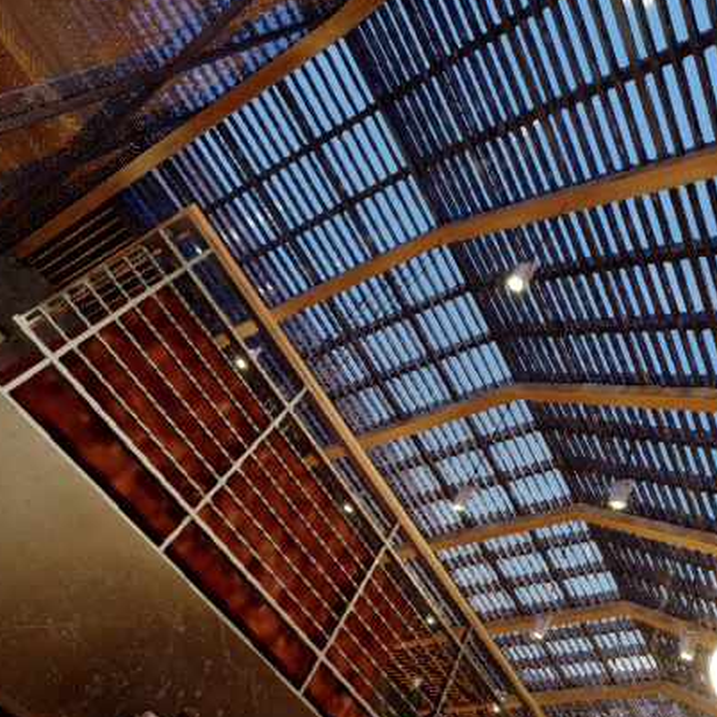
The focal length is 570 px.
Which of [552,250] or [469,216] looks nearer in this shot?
[552,250]

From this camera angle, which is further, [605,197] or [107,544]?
[605,197]

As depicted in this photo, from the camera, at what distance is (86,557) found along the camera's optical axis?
2.04 metres

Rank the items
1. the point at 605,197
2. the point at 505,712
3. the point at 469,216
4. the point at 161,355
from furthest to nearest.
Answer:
the point at 469,216, the point at 605,197, the point at 505,712, the point at 161,355

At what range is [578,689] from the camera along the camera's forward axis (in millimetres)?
12066

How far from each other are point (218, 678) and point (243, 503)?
734 millimetres

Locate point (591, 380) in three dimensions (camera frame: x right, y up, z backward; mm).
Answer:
(3197, -321, -7554)

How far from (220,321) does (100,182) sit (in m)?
7.23

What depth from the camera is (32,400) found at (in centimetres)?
216

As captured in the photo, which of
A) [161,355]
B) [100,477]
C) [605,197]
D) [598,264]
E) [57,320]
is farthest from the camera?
[57,320]

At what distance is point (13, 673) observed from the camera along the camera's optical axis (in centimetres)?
182

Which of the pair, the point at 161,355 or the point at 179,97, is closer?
the point at 161,355

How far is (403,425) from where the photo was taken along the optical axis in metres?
9.46

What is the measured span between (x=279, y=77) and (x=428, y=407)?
16.9 ft

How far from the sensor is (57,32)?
8117mm

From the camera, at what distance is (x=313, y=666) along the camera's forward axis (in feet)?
8.74

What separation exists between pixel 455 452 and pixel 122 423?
792 centimetres

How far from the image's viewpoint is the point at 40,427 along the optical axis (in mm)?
2047

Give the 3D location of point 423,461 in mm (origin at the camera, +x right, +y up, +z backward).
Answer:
(1207, -1873, -10098)

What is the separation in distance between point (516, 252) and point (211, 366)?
5.38 m

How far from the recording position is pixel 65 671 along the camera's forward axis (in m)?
1.92

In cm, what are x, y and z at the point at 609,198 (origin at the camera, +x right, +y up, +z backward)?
(251, 157, -562)

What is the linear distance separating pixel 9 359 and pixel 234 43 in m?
6.34
